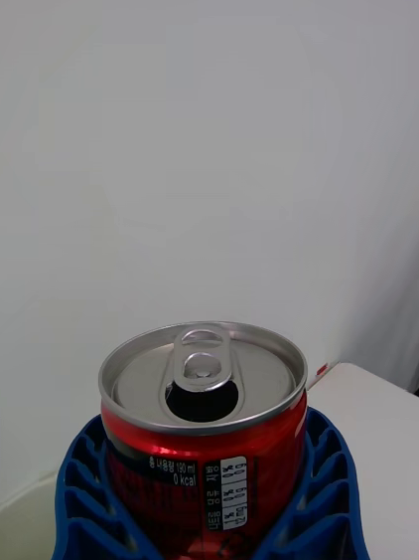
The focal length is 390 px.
In the real scene, the spot at pixel (338, 312) and the spot at pixel (288, 89) are separated by 45.3 cm, point to point.
Of the two, the spot at pixel (111, 75) and the spot at pixel (338, 312), the one nearest the camera is the spot at pixel (111, 75).
A string stretched from the spot at pixel (306, 242) to the spot at pixel (111, 75) would measure 38.1 cm.
Looking through the camera, the spot at pixel (237, 91) is about 40.1 cm away.
The distance from the camera to the spot at pixel (29, 335) is 33.5 cm.
The actual distance between the spot at pixel (56, 11) and the spot at pixel (237, 91) is close to 19.1 cm.
